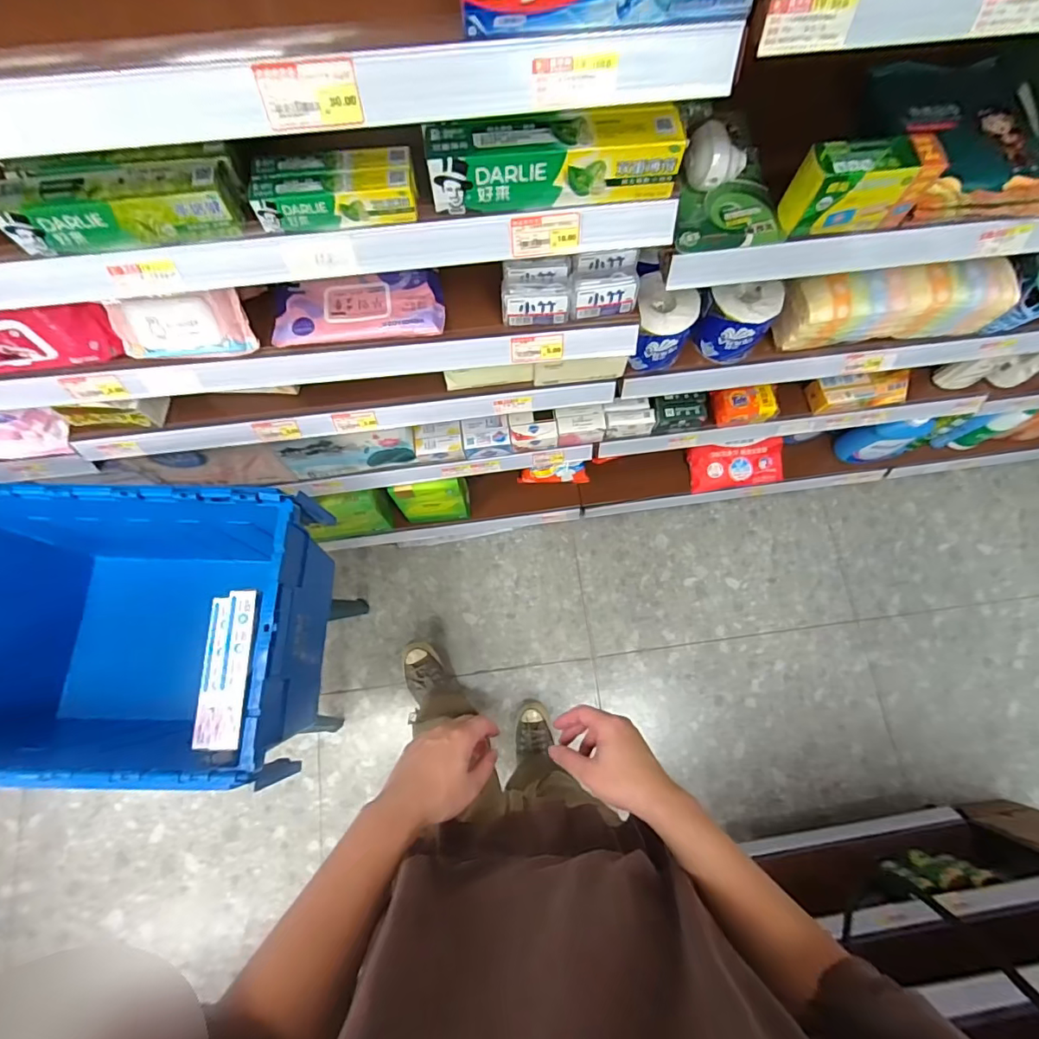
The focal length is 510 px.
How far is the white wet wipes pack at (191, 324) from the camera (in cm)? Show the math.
Opposite edges: (115, 334), (248, 320)
Physical span ≈ 16.8 cm
Span in pixels = √((248 − 115)² + (334 − 320)²) = 134 px
Distance = focal length × physical span / span in pixels = 510 × 16.8 / 134 = 63.9 cm
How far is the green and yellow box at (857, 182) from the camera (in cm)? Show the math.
Opposite edges: (782, 195), (917, 182)
Physical span ≈ 15.0 cm
Span in pixels = √((917 − 782)² + (195 − 182)²) = 136 px
Distance = focal length × physical span / span in pixels = 510 × 15.0 / 136 = 56.2 cm
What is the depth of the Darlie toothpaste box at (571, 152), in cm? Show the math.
Opposite edges: (427, 171), (687, 146)
Physical span ≈ 25.0 cm
Span in pixels = √((687 − 427)² + (171 − 146)²) = 261 px
Distance = focal length × physical span / span in pixels = 510 × 25.0 / 261 = 48.9 cm
